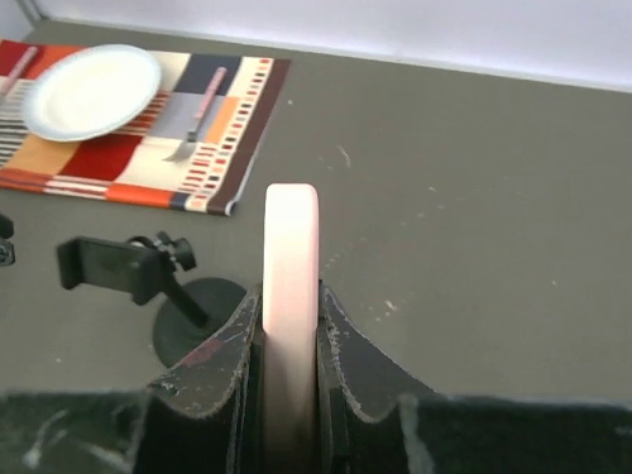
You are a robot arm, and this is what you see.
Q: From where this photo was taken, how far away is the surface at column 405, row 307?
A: 20.4 inches from the camera.
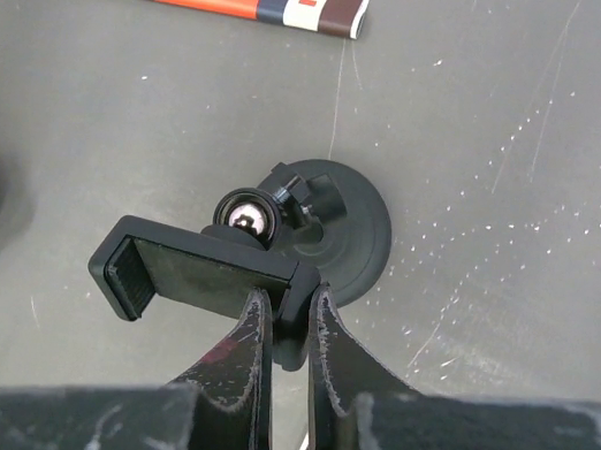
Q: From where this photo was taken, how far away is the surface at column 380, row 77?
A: 13.7 inches from the camera.
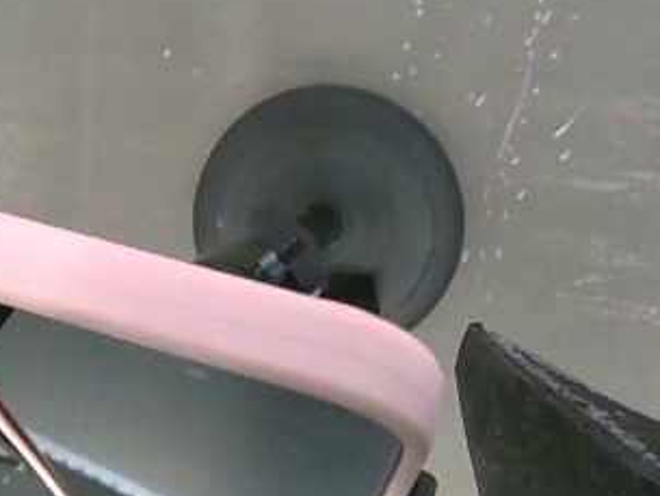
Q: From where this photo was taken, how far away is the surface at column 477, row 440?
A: 5.7 inches from the camera.
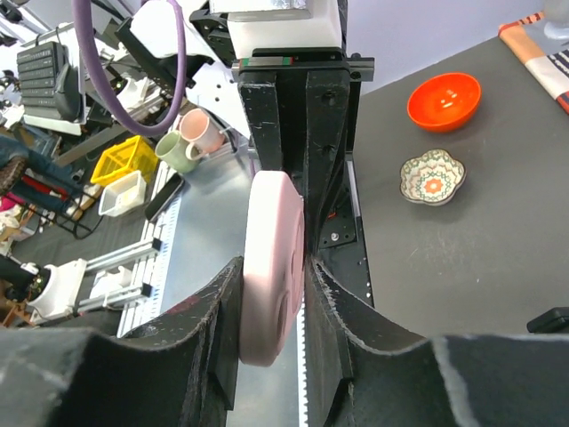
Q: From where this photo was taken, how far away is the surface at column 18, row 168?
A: 100.8 inches from the camera.
